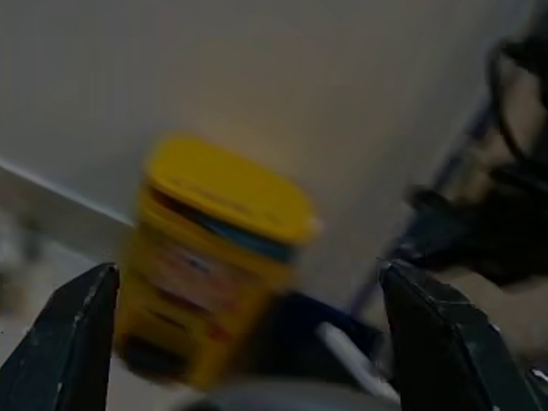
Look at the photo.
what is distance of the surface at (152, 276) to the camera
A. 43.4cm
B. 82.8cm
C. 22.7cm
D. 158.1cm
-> B. 82.8cm
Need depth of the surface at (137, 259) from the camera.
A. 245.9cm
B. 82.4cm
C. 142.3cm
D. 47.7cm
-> B. 82.4cm
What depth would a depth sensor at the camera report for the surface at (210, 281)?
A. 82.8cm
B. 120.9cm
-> A. 82.8cm
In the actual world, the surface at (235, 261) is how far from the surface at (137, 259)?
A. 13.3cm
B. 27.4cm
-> A. 13.3cm
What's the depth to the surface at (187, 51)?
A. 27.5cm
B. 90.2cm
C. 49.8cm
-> B. 90.2cm
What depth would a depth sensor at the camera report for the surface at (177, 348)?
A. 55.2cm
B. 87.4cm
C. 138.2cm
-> B. 87.4cm
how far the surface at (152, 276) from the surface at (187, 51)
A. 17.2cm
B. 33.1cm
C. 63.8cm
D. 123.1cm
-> B. 33.1cm
